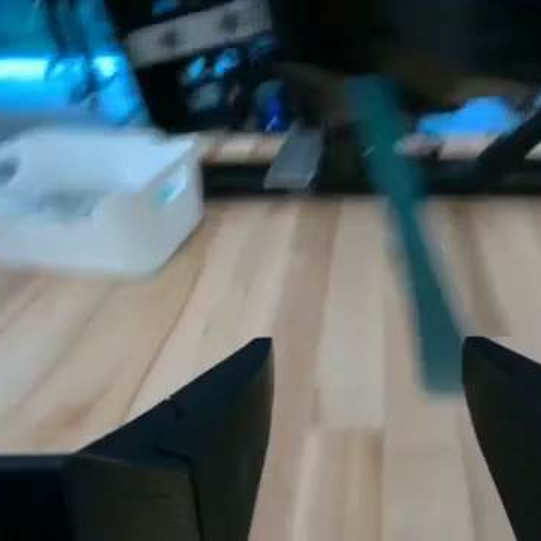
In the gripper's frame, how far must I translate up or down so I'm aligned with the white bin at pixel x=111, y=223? 3.8 centimetres down
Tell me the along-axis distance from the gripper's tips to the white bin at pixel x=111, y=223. roughly 28.2 centimetres
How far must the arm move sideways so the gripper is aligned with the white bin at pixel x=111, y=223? 18.2 centimetres to the left
